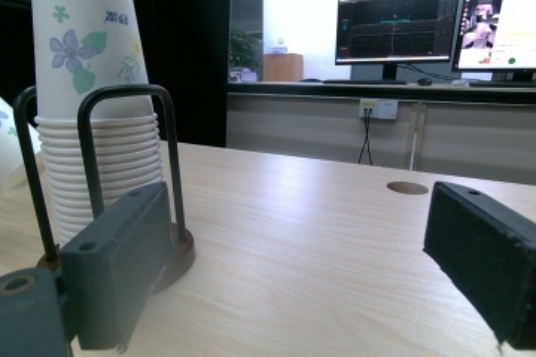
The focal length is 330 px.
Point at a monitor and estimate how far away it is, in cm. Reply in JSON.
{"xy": [395, 33], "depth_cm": 164.0}
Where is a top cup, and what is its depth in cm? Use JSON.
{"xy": [88, 40], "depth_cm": 17.7}
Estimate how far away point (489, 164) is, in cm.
132.9
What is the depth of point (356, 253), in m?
0.26
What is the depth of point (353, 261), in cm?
24.6
